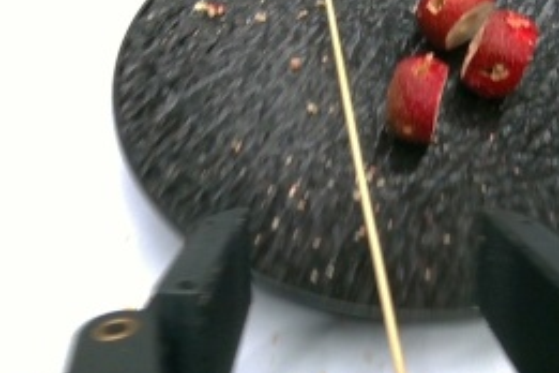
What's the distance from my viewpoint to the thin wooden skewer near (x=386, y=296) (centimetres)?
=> Depth: 13.2 centimetres.
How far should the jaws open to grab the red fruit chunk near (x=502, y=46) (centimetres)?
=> Just about 2.1 centimetres.
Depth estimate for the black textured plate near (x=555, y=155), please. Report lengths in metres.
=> About 0.168 metres from the camera.
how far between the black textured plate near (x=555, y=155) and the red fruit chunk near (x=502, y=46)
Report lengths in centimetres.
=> My estimate is 4.4 centimetres.
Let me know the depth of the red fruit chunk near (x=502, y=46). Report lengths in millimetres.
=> That's 167 millimetres.
